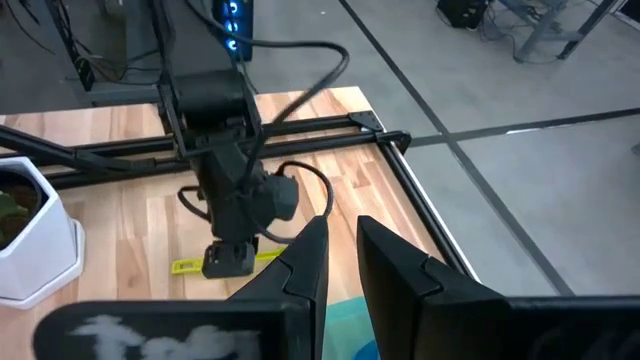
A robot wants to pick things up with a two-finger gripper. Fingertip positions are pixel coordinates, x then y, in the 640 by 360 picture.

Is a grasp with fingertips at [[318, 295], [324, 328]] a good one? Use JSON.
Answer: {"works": false, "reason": "slips"}

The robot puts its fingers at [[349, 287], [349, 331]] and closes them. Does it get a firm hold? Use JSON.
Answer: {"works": true}

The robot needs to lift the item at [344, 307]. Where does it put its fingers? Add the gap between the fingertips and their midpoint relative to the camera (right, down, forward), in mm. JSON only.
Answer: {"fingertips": [[344, 297], [346, 322]], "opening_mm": 34, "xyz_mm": [38, 184, 454]}

